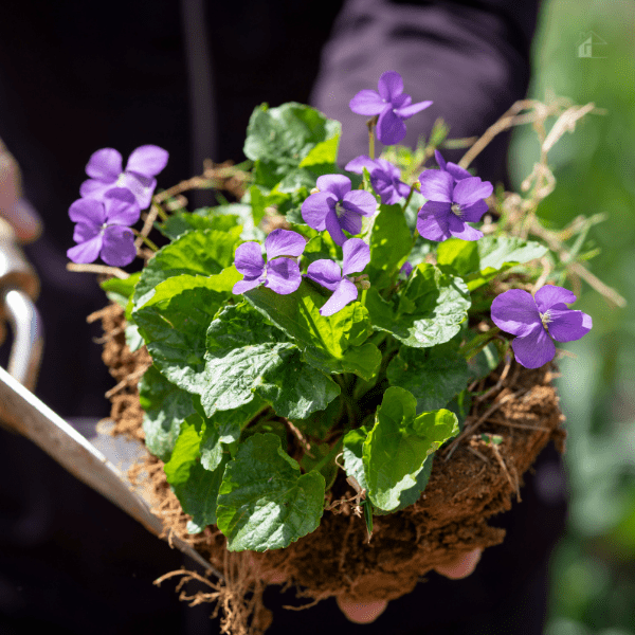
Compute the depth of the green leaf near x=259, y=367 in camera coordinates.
24.8 centimeters
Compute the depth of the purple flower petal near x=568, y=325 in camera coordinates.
23.7 centimeters
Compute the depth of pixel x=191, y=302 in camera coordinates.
26.6 centimeters
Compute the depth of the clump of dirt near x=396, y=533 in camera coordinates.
28.7 centimeters
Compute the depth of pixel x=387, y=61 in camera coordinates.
42.0 centimeters
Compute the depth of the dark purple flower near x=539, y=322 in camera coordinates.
23.9 centimeters
